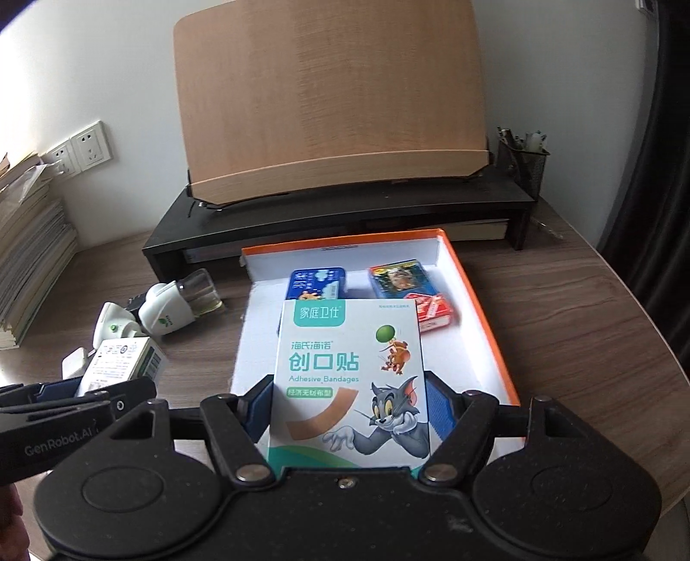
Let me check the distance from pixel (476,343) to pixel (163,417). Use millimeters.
248 mm

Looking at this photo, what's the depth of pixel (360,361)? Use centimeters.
13.3 cm

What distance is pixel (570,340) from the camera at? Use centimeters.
27.9 cm

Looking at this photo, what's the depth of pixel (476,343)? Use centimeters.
26.2 cm

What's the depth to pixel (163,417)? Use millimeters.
74 mm

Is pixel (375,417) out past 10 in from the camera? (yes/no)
no

